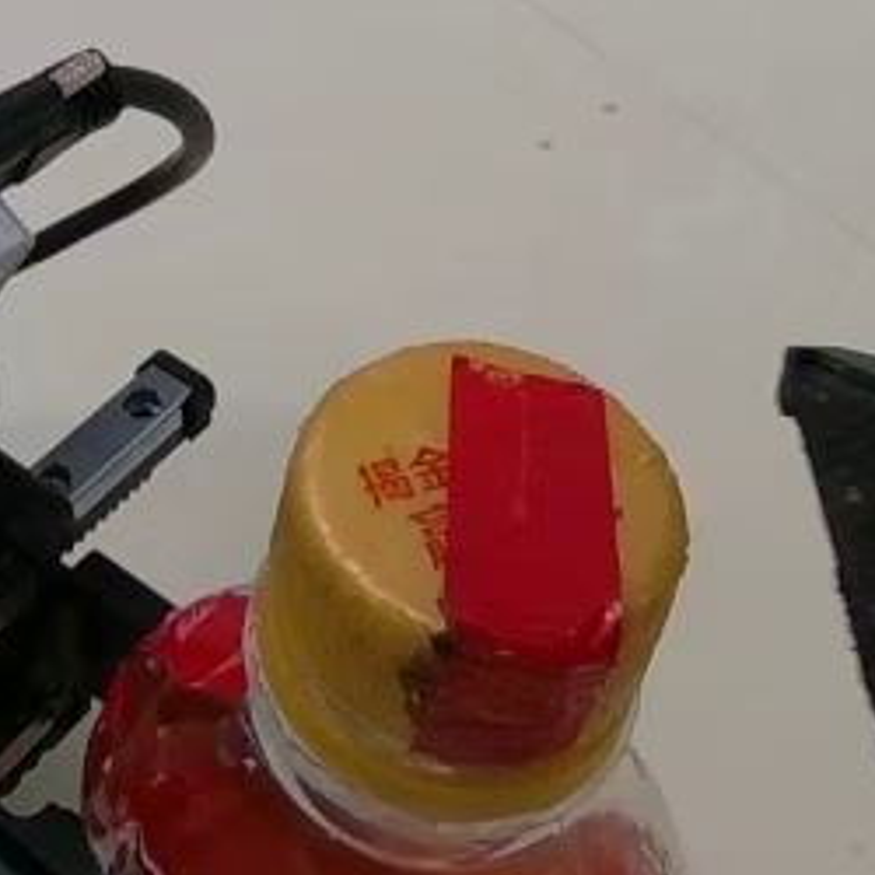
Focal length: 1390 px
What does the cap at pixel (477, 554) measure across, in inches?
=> Somewhere near 1.1 in.
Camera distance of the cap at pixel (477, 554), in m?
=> Approximately 0.097 m.
